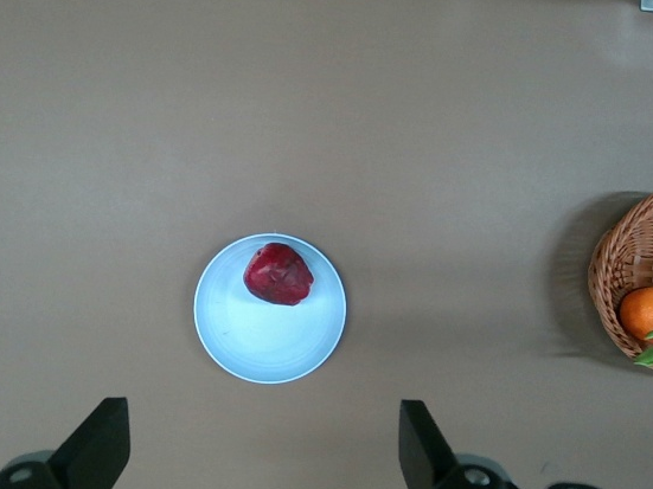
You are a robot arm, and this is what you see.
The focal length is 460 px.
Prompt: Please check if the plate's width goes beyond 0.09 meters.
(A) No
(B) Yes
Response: (B) Yes

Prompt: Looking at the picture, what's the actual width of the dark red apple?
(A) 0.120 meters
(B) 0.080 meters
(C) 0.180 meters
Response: (B) 0.080 meters

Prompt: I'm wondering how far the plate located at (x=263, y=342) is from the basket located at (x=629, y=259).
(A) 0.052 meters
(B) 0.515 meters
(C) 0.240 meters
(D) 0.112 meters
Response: (B) 0.515 meters

